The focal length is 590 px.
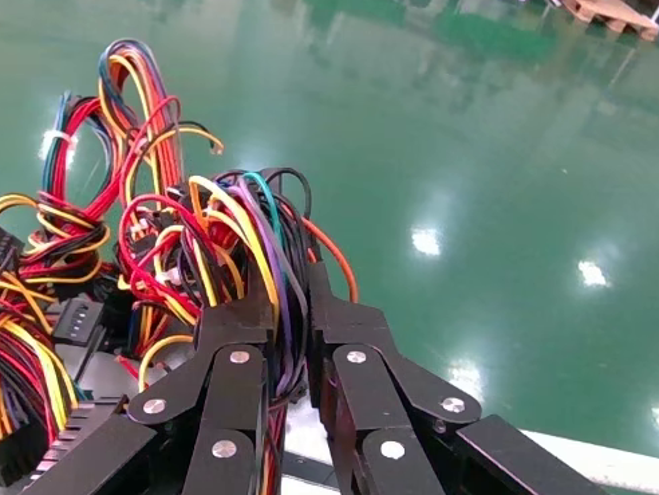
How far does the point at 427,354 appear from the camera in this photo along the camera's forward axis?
1.84 meters

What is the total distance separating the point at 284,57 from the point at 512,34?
2.06m

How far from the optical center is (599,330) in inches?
85.35

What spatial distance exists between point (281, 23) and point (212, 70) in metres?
0.84

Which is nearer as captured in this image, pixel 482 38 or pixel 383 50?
pixel 383 50

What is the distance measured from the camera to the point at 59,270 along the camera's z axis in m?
0.25

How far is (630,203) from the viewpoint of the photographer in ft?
9.65

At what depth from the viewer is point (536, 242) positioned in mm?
2472

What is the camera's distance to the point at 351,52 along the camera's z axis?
3403 mm

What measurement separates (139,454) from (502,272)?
2269mm

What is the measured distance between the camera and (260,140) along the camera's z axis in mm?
2463

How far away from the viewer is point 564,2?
541.3cm

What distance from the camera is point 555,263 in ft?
7.85

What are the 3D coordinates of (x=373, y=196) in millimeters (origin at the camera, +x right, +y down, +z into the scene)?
(164, -201, 2389)

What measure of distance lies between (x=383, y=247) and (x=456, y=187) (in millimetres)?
627

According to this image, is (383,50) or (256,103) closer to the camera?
(256,103)

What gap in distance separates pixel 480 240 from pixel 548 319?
1.337 feet

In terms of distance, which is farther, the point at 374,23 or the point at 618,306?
the point at 374,23

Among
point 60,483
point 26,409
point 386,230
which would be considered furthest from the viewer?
point 386,230

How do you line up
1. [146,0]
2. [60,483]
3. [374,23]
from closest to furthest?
[60,483] < [146,0] < [374,23]

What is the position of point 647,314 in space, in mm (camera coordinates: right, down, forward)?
(1163, 252, 2319)

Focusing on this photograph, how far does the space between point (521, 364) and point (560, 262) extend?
25.33 inches

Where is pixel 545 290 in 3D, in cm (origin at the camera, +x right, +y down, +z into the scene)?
(77.8, 15.9, 224.8)
